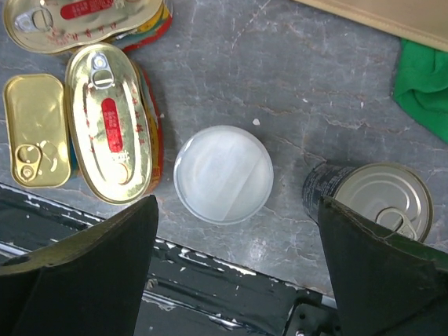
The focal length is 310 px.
> The white-lidded can located at (224,174) vs. the dark blue can located at (374,199): which is farther from the gripper fingertips?
dark blue can
> Which way — left or right — should the gripper slide to avoid the rectangular gold tin located at (35,129)?
right
